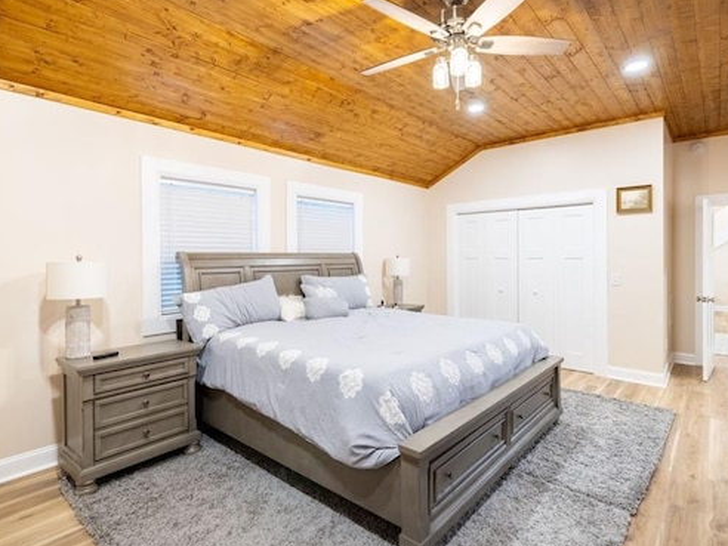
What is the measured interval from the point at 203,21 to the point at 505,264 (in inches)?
164

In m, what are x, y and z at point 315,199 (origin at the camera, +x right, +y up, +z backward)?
(-0.53, 0.85, -4.64)

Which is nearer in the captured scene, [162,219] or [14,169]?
[14,169]

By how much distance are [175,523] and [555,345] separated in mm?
4242

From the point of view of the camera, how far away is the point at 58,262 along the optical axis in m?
2.78

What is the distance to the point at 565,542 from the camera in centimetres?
190

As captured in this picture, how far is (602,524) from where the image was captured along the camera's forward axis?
6.59ft

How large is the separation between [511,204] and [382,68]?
3.23m

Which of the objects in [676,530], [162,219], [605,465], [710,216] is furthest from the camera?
[710,216]

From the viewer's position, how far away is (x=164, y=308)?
11.4 ft

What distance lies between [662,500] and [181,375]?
3.07 m

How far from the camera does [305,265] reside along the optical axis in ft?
14.2

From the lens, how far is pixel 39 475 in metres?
2.76

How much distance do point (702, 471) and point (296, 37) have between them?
387cm

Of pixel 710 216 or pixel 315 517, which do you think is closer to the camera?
pixel 315 517

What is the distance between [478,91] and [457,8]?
1363 millimetres

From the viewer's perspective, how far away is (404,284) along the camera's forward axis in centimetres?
578

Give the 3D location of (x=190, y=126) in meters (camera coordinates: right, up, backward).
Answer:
(-1.48, 1.26, -3.55)

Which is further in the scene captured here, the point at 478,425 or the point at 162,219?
the point at 162,219

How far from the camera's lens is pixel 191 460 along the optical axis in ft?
9.37

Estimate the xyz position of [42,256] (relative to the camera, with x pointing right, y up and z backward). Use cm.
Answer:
(-212, 11, -283)

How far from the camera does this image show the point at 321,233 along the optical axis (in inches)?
186

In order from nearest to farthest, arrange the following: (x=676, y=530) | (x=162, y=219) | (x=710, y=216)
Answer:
(x=676, y=530), (x=162, y=219), (x=710, y=216)
